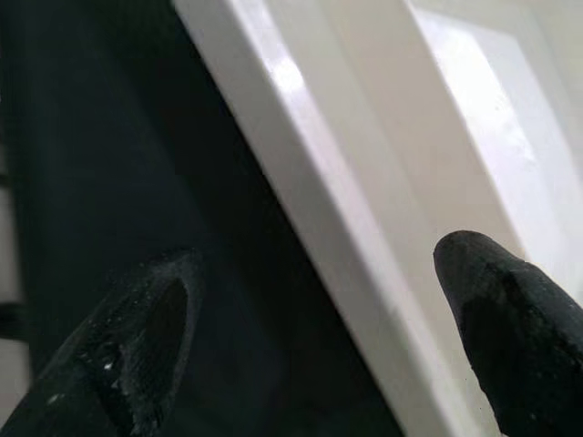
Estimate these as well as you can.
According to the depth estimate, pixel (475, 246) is 8.3 centimetres from the camera.
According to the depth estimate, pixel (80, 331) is 6.4 centimetres from the camera.
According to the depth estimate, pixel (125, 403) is 6.2 centimetres from the camera.
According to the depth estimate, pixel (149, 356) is 6.7 centimetres from the camera.
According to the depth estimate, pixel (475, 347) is 7.9 centimetres from the camera.
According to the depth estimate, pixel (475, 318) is 7.9 centimetres from the camera.
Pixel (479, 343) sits 7.7 centimetres from the camera.
